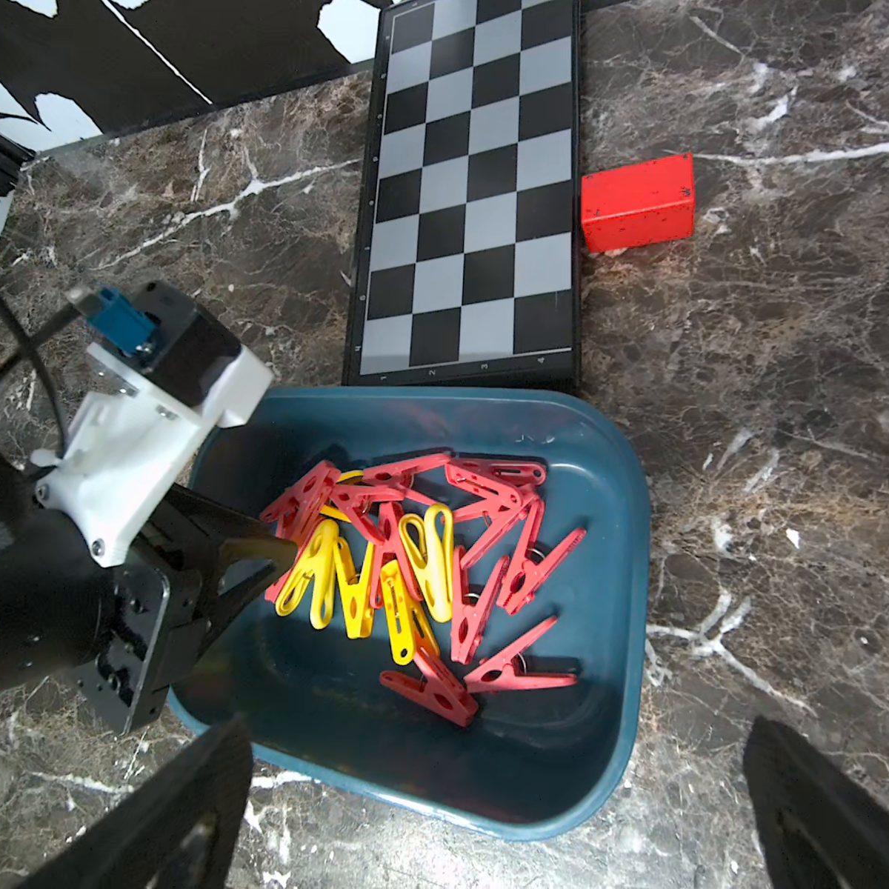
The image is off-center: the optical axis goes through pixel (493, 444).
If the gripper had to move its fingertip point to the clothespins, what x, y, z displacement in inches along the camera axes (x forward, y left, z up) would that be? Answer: 7.3, 1.9, -0.4
